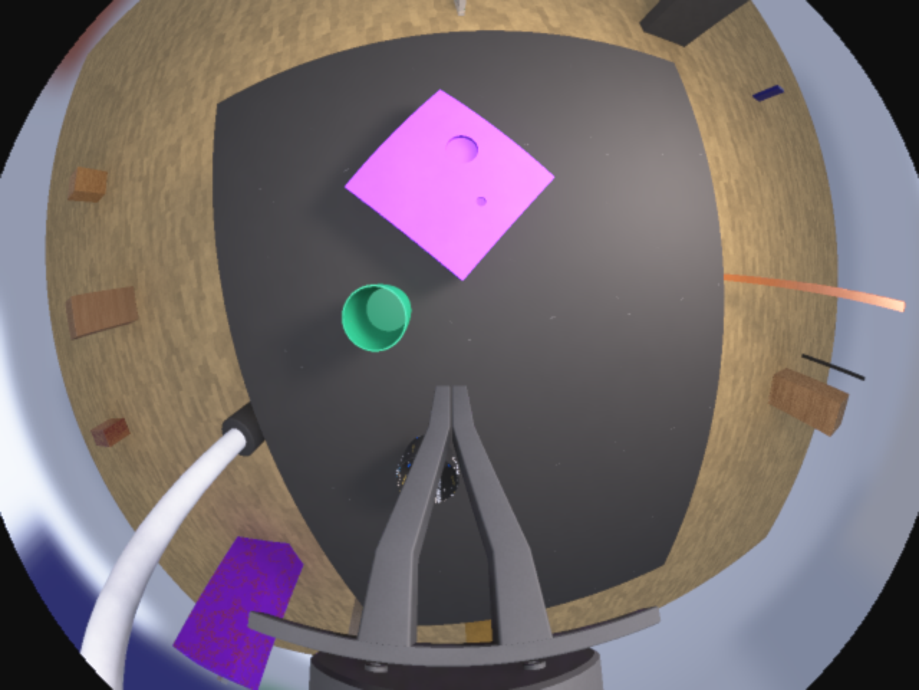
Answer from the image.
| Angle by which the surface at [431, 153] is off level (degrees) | 0 |
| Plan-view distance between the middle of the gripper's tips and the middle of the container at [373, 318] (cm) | 8.9 |
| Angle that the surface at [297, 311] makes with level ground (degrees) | 0 |
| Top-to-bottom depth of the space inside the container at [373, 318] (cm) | 10.0 |
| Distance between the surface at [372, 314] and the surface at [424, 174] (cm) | 22.4 |
